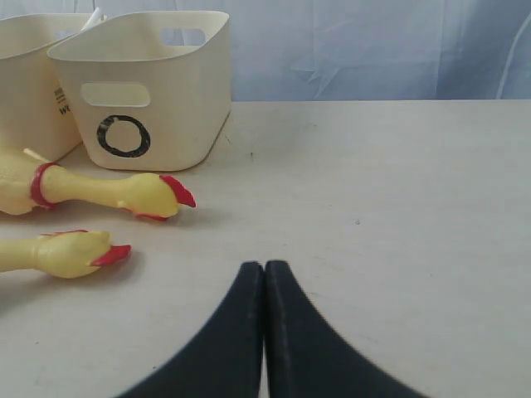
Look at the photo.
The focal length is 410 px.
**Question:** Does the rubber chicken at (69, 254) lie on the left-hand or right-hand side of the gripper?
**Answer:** left

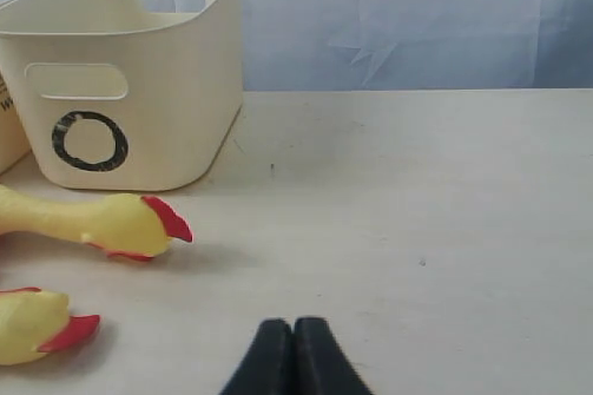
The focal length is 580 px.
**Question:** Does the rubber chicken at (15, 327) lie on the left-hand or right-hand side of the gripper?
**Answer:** left

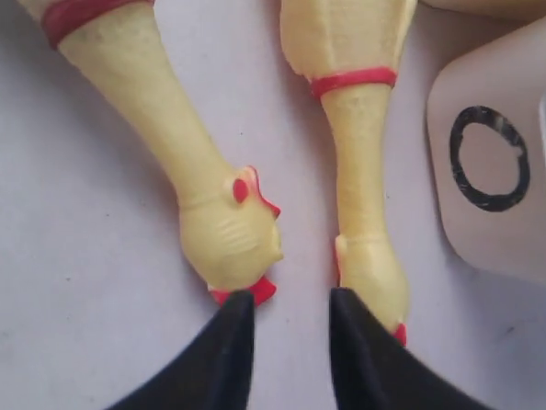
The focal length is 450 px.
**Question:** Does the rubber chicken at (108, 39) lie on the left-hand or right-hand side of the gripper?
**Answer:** left

